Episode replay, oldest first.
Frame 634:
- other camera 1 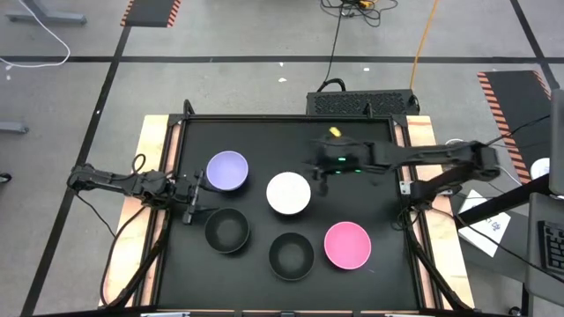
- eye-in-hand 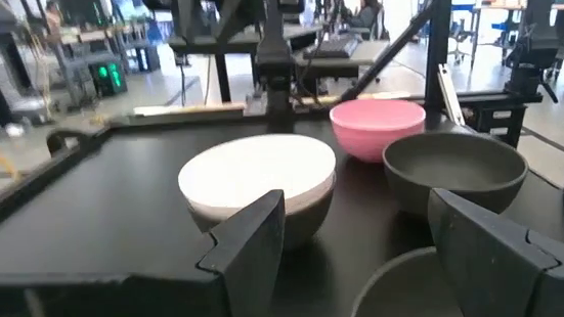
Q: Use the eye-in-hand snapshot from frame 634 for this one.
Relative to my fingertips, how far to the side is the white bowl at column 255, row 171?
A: 0.092 metres to the left
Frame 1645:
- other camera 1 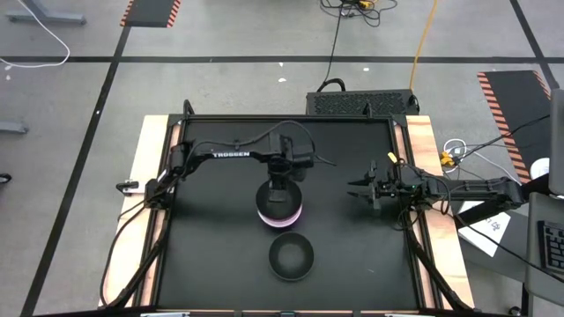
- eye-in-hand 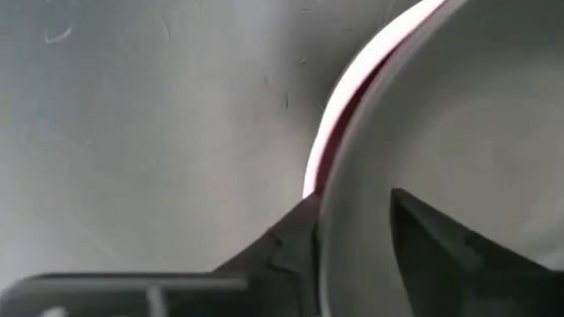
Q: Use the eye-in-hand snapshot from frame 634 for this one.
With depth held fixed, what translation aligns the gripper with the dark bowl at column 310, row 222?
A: 0.027 metres to the left, 0.115 metres down
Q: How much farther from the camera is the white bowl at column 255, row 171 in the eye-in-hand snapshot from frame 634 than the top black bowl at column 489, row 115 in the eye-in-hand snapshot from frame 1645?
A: 0.228 metres
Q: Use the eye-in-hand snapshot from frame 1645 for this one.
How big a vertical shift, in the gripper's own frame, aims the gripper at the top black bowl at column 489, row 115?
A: 0.021 metres up
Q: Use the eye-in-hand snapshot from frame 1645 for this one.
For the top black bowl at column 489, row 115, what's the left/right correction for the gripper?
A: 0.058 metres to the right
